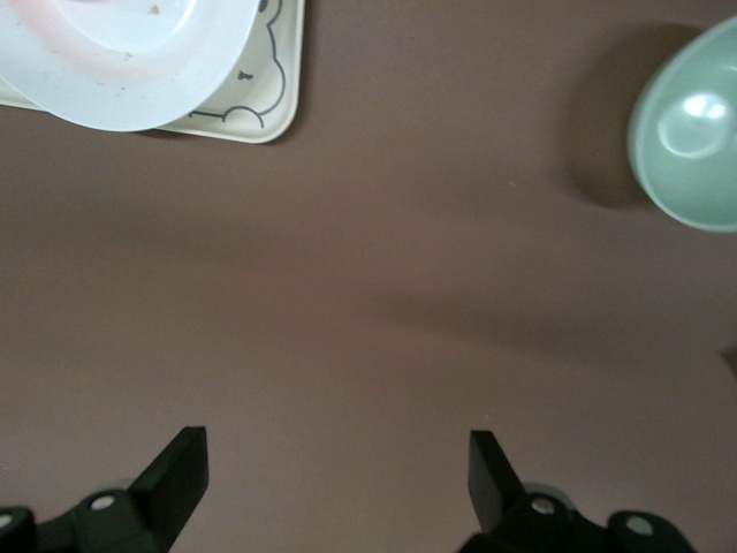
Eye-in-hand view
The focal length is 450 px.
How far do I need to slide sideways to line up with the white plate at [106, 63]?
Left: 182 mm.
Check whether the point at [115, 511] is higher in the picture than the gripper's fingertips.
No.
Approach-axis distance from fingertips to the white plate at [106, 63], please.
185 mm.
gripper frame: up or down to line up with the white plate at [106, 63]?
Up.
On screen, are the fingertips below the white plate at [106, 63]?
Yes.
